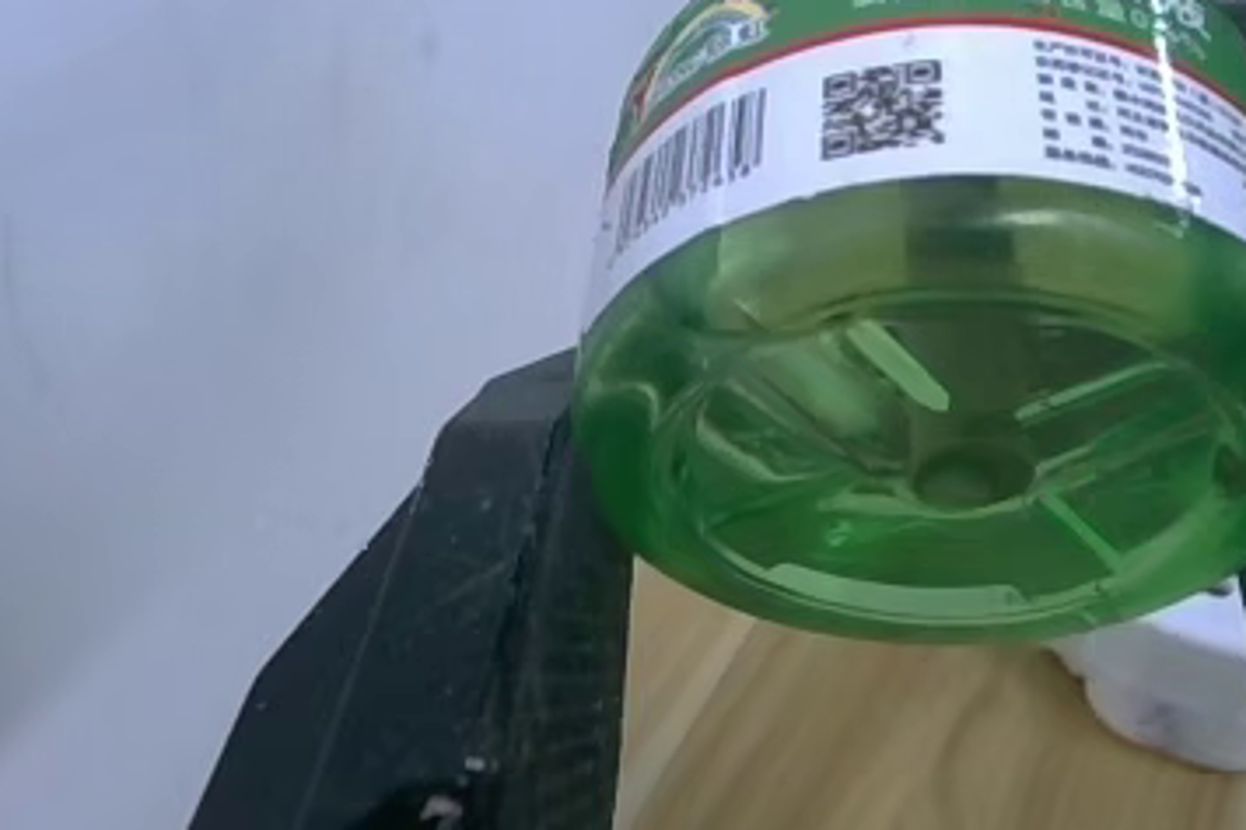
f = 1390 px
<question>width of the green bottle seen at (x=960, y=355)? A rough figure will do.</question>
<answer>2 inches</answer>
